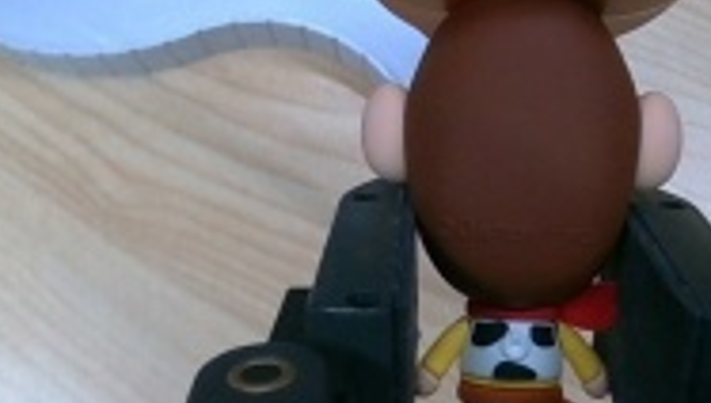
> Could you estimate how far pixel (397, 321) is from the camera?
A) 0.04 m
B) 0.08 m
B) 0.08 m
> Which is closer to the camera if you compare the small cowboy toy at pixel (522, 172) and pixel (245, 245)?
A) the small cowboy toy at pixel (522, 172)
B) pixel (245, 245)
A) the small cowboy toy at pixel (522, 172)
> the depth at pixel (644, 237)?
A) 0.13 m
B) 0.09 m
B) 0.09 m
